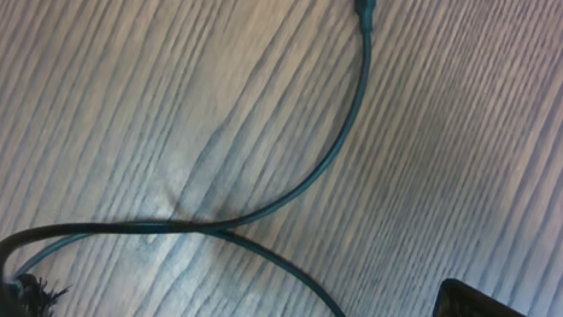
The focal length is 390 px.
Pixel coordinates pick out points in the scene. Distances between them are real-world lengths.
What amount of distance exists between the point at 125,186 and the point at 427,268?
0.164 meters

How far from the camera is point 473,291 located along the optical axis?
0.288ft

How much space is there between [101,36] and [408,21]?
0.556 ft

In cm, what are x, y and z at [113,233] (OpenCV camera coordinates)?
(-9.2, 4.1, 20.8)

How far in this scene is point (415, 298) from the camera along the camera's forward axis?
203 mm

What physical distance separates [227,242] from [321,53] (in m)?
0.113

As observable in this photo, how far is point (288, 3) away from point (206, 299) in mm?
166

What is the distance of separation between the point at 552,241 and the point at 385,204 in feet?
0.268

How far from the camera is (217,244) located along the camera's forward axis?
0.678 feet

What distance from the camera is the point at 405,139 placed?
20.8cm

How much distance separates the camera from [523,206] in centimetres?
20.5

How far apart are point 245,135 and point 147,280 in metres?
0.094

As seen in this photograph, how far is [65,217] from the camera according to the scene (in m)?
0.209

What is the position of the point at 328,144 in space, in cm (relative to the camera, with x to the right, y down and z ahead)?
(2.4, -0.8, 20.8)

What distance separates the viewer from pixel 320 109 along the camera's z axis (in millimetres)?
210

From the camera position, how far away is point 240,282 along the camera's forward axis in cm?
20.5

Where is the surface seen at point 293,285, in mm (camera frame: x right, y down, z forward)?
(6, 66, 205)

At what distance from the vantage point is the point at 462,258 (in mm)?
204
